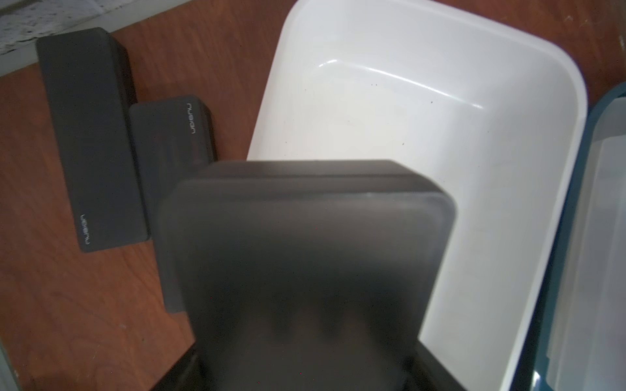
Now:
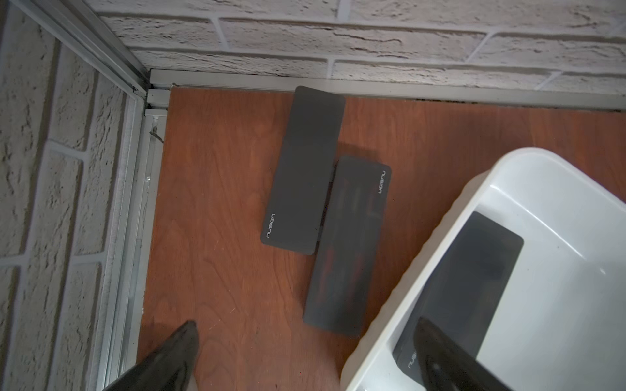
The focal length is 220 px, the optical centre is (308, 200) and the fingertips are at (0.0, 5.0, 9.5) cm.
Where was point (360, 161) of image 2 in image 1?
[154, 105]
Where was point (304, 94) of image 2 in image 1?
[50, 48]
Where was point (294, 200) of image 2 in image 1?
[100, 188]
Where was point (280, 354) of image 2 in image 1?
[176, 348]
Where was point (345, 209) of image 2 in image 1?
[165, 170]
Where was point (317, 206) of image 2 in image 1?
[130, 182]
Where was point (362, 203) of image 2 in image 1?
[184, 154]
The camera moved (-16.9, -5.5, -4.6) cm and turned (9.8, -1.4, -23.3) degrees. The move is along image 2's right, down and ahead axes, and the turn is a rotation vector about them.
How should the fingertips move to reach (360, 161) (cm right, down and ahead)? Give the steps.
In image 1: (154, 105)
Lens distortion: small
Without the rotation = (154, 105) rotated by (-9.8, 1.4, 23.3) degrees = (211, 101)
Shift in x = 211 - 360 = -149 px
Pixels from centre = 211 - 308 = -97 px
Depth = (focal length * move right - pixels from centre * move ahead) / shift = (220 * (-16.9) - (-97) * (-4.6)) / (-149) = (-3718 - 446.2) / (-149) = -4164.2 / (-149) = 27.9 cm
Right of the camera: about 6.7 cm
Down from the camera: about -4.7 cm
Offset = (right, down, depth) - fingertips = (6.7, -4.7, 27.9) - (0.0, 5.0, 9.5) = (6.7, -9.7, 18.4) cm
Between the fingers? no
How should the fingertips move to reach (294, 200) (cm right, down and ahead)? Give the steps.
In image 1: (100, 188)
Lens distortion: small
Without the rotation = (100, 188) rotated by (-9.8, 1.4, 23.3) degrees = (128, 148)
Shift in x = 128 - 294 = -166 px
Pixels from centre = 128 - 308 = -180 px
Depth = (focal length * move right - pixels from centre * move ahead) / shift = (220 * (-16.9) - (-180) * (-4.6)) / (-166) = (-3718 - 828) / (-166) = -4546 / (-166) = 27.4 cm
Right of the camera = (x - centre x) * depth / focal length = (294 - 308) * 27.4 / 220 = -1.7 cm
Down from the camera = (y - centre y) * depth / focal length = (200 - 200) * 27.4 / 220 = 0.0 cm
Offset = (right, down, depth) - fingertips = (-1.7, 0.0, 27.4) - (0.0, 5.0, 9.5) = (-1.7, -5.0, 17.9) cm
Between the fingers? no
